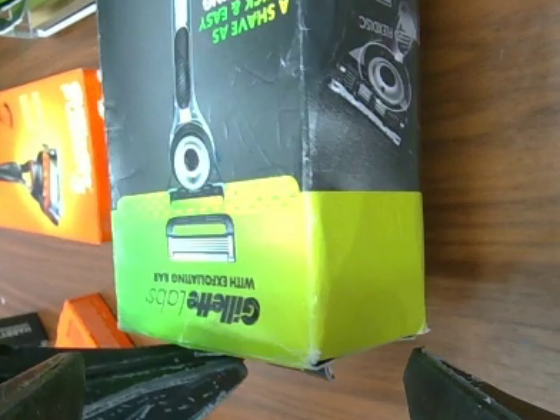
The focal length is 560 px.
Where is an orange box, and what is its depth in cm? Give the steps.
Position in the image: (42, 129)
Endpoints: (38, 80), (50, 234)
Size in the image = √((50 − 38)² + (234 − 80)²) = 154 px
Actual size ≈ 9.9 cm
Distance = focal length × actual size / size in the image = 560 × 9.9 / 154 = 36.0 cm
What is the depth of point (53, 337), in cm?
48.0
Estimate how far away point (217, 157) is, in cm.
16.0
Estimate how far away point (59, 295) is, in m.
0.452
